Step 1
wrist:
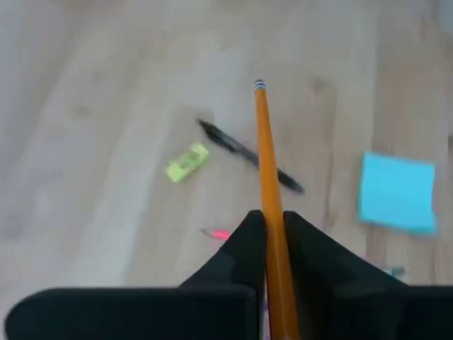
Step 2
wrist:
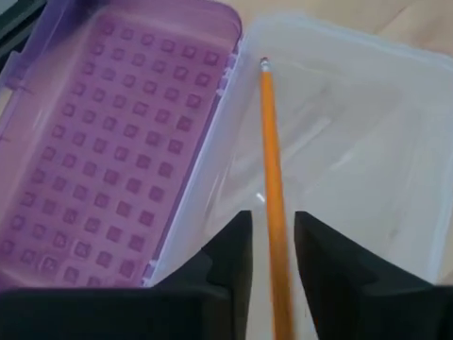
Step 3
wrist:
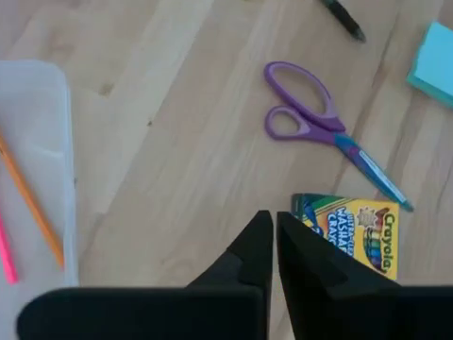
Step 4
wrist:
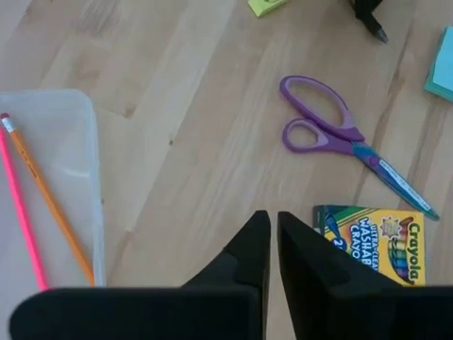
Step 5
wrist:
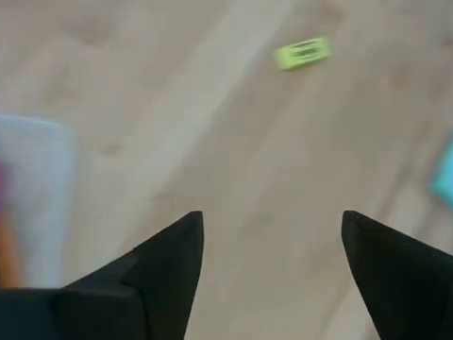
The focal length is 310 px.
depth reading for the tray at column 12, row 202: 23.1 cm
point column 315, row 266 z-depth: 27.6 cm
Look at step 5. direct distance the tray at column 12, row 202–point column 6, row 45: 11.7 cm
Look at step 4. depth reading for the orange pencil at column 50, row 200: 28.2 cm
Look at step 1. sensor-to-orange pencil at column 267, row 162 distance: 12.2 cm
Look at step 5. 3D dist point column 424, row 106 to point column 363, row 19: 11.4 cm
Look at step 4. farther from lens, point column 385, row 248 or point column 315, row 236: point column 385, row 248
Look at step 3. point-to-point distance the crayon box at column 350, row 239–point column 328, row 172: 7.0 cm
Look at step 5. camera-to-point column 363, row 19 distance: 31.0 cm
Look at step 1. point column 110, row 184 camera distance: 33.0 cm
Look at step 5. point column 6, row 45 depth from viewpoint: 23.9 cm
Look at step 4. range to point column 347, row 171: 30.1 cm
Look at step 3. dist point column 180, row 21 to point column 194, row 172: 15.1 cm
